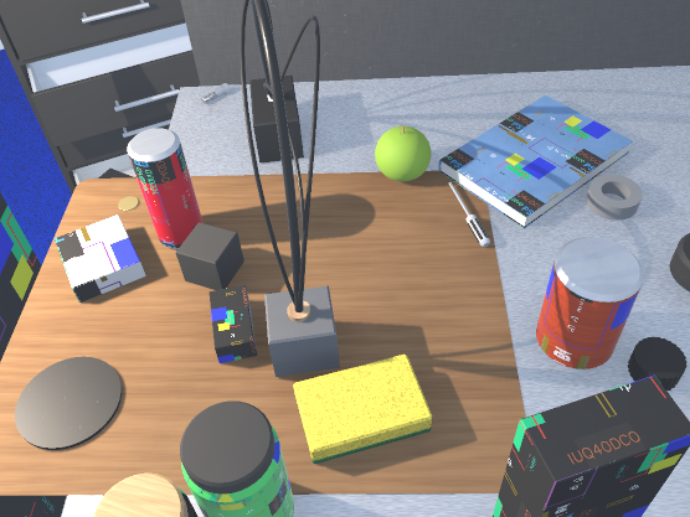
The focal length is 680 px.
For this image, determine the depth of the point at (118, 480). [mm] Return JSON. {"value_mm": 589}
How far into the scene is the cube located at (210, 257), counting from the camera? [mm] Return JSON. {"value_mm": 696}
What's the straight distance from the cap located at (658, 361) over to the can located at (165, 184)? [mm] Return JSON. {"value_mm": 504}
